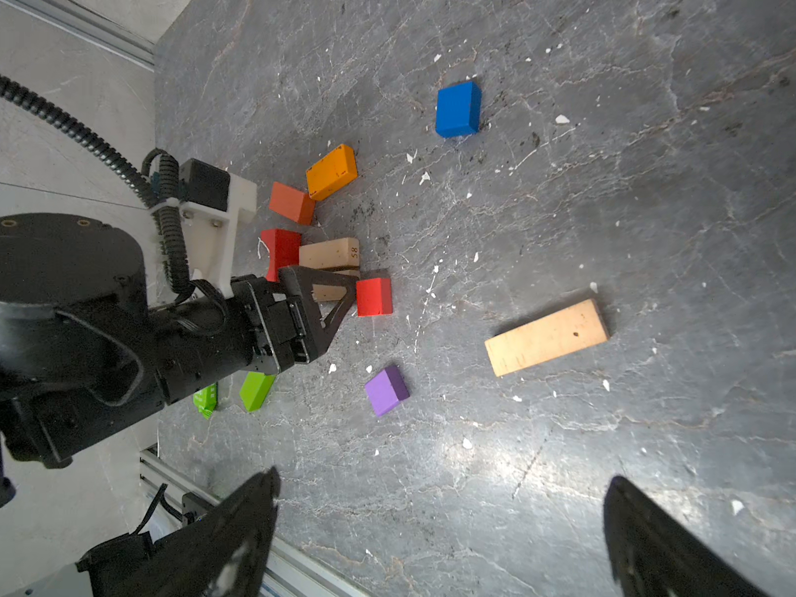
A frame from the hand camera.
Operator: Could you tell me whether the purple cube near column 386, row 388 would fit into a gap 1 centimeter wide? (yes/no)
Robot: no
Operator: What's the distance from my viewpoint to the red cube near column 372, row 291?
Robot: Approximately 29.2 centimeters.
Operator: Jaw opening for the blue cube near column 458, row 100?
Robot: Just about 3.3 centimeters.
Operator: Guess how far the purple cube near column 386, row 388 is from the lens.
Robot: 28.3 centimeters or so.
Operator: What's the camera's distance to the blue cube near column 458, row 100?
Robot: It's roughly 24.5 centimeters from the lens.
